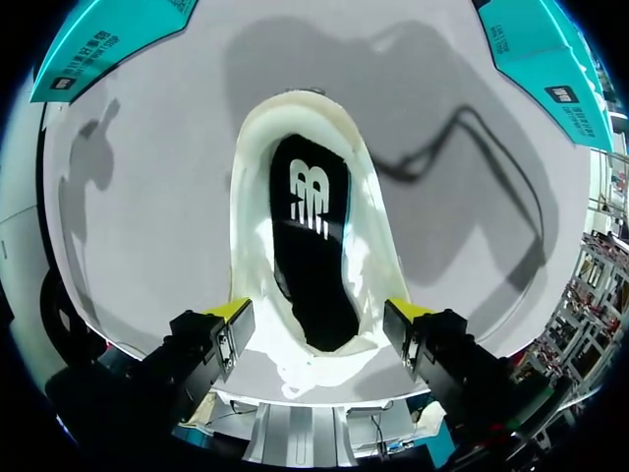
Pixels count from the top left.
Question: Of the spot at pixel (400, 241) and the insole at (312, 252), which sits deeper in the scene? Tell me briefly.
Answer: I'd go with the spot at pixel (400, 241).

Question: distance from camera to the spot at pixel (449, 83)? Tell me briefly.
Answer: 15.2 cm or so.

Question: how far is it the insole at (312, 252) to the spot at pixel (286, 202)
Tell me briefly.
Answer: Close to 4.2 cm.

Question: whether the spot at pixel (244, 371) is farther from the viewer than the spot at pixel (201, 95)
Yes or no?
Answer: Yes

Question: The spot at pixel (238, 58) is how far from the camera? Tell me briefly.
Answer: 14.6 cm or so.

